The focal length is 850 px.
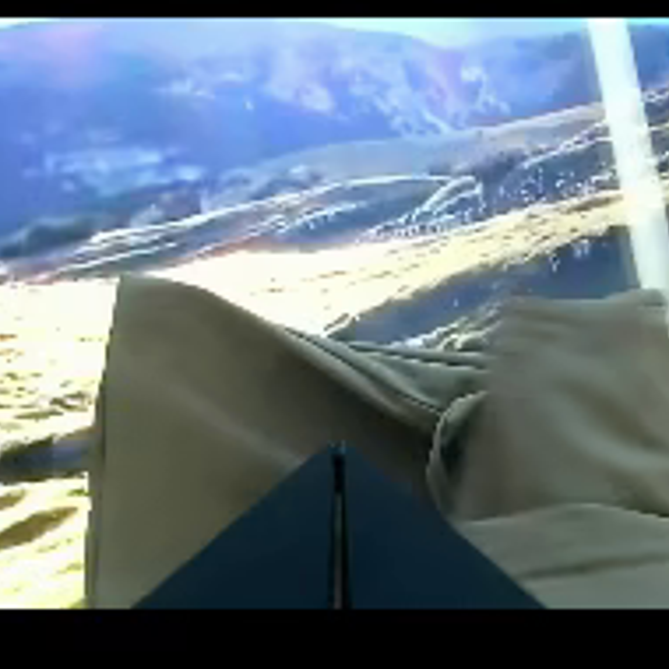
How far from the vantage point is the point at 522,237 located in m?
0.49

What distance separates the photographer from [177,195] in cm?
43.2

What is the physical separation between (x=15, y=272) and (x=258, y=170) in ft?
0.44

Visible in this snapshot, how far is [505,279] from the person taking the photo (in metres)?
0.48

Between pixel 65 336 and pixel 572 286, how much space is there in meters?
0.28

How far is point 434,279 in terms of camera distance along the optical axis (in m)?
0.47

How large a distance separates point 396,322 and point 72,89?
0.20 metres

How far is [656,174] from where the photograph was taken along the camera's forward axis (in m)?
0.53

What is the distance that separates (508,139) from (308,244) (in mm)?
145

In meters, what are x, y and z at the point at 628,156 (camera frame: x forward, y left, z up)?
(0.525, -0.183, 0.111)

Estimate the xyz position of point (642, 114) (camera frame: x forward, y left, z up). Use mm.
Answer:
(534, -195, 139)

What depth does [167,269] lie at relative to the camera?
424 millimetres

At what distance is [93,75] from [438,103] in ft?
0.63

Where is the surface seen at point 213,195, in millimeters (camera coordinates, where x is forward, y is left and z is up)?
(438, 63, 72)

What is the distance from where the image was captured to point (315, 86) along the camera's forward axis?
465mm

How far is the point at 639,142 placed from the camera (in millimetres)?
529

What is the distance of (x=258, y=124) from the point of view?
1.482 feet

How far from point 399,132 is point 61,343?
219mm
